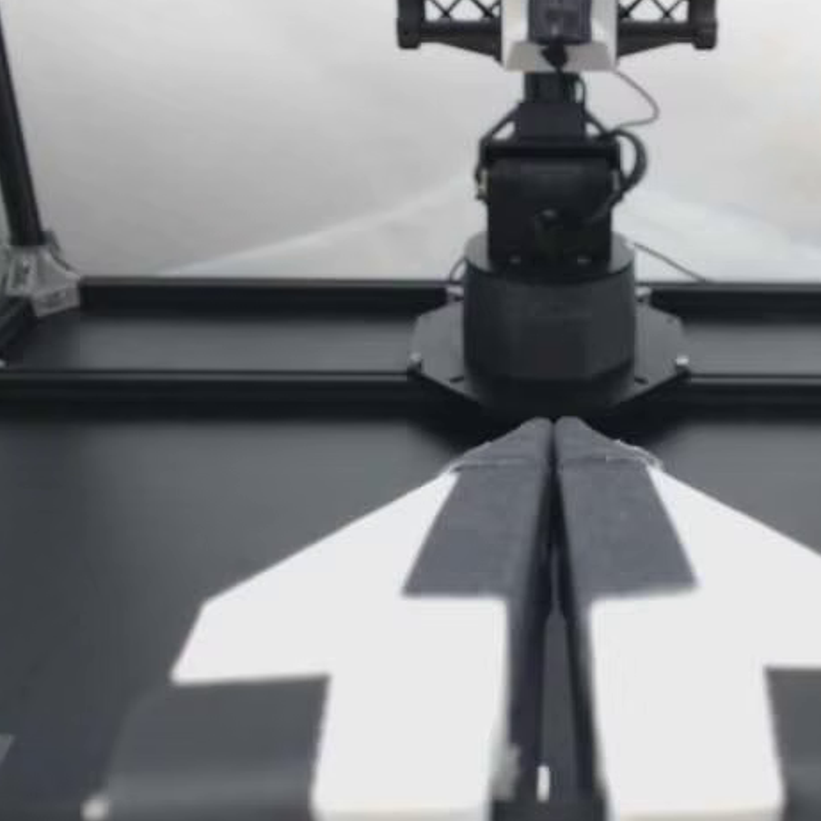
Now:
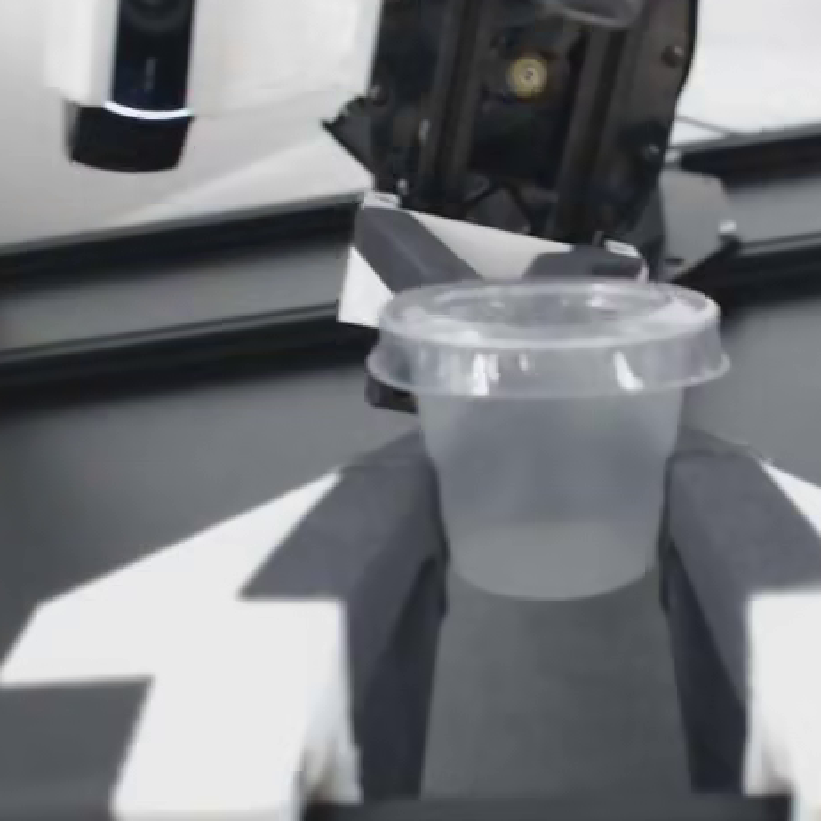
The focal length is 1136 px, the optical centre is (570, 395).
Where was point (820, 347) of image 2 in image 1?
[742, 460]
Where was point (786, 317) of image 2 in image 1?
[720, 434]
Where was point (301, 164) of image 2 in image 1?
[338, 243]
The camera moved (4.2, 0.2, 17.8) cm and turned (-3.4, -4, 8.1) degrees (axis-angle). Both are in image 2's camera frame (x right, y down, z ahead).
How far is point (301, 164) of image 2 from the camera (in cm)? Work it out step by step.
Same point in image 1: (338, 243)
Lens distortion: small
Corrected for the turn = (338, 243) rotated by (3.4, 4, -8.1) degrees = (394, 205)
Disparity in x = 394 - 301 = 93 px
Pixels from centre = 394 - 570 = -176 px
Depth = (focal length × move right - pixels from centre × move ahead) / disparity = (1136 × 4.2 - (-176) × 17.8) / 93 = (4771.2 - (-3132.8)) / 93 = 7904 / 93 = 85.0 cm
